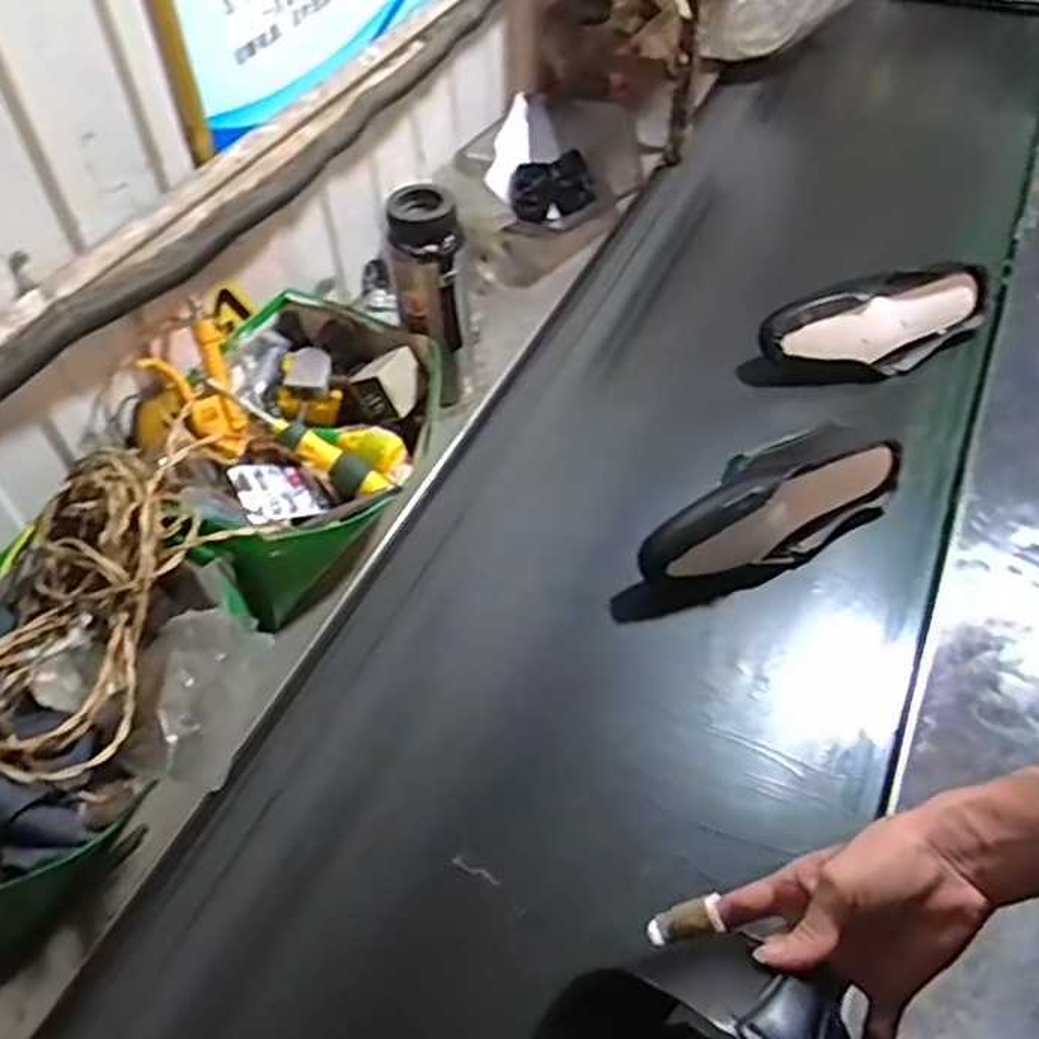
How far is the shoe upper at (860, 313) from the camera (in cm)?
107.6
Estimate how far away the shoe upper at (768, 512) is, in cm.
90.7
